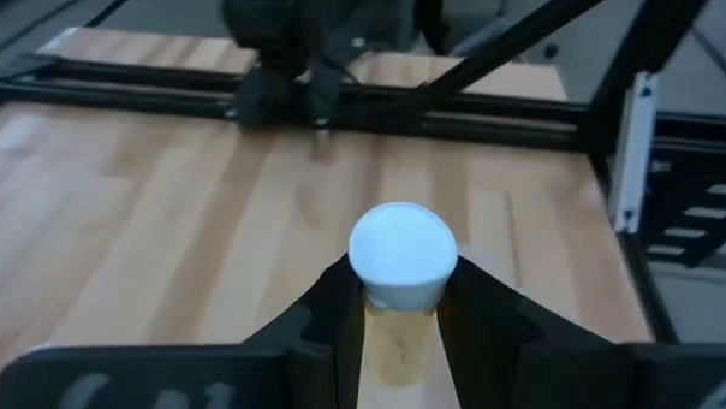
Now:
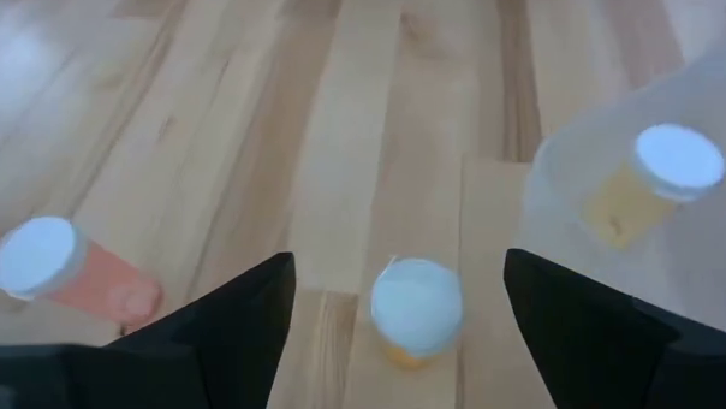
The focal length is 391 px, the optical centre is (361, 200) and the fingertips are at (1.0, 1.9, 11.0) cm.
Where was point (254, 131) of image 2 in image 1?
[186, 270]
